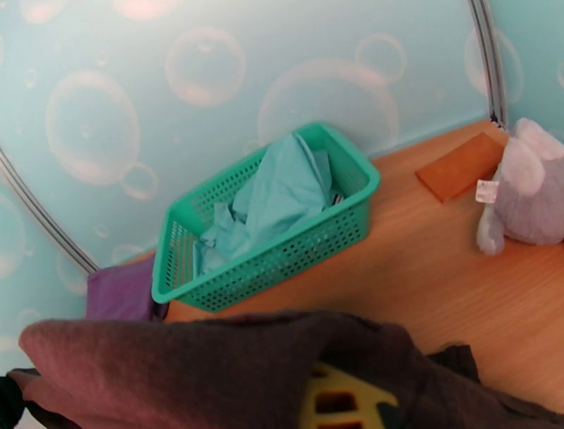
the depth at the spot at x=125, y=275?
About 0.583 metres from the camera.
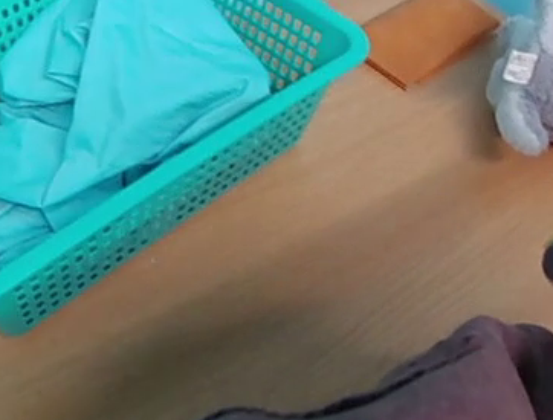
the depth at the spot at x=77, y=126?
About 0.428 metres from the camera.
